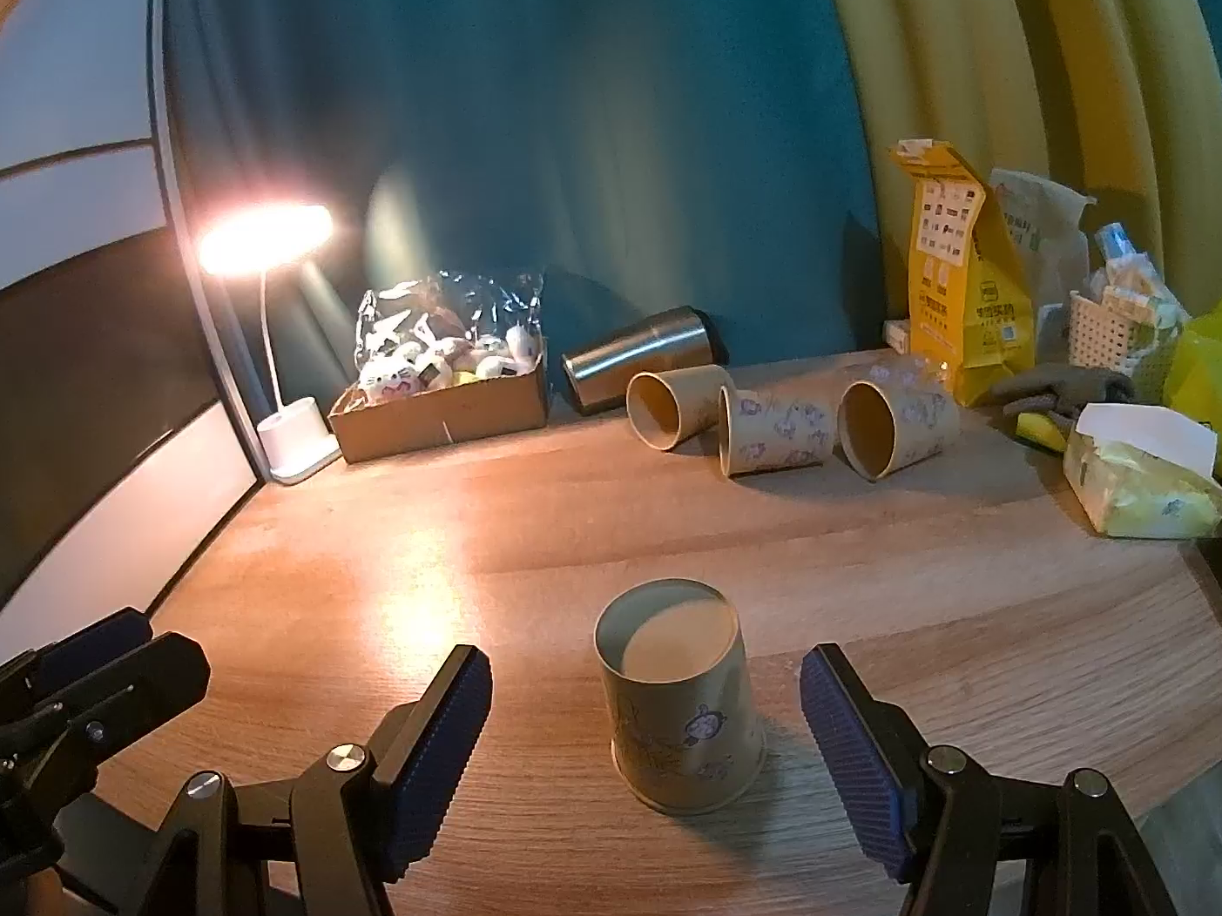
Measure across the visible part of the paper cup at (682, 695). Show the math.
True size ~ 5.3 cm
Endpoints: (610, 712), (748, 680)
Apparent size = sqrt((748 - 610)**2 + (712 - 680)**2) = 142 px
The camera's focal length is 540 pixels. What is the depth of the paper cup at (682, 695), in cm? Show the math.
Depth = focal length * true size / apparent size = 540 * 5.3 / 142 = 20.2 cm
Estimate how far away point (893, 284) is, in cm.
60.5
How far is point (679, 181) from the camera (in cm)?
53.6
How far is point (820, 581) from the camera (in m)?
0.316
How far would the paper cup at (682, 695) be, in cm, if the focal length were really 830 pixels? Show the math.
Depth = focal length * true size / apparent size = 830 * 5.3 / 142 = 31.0 cm
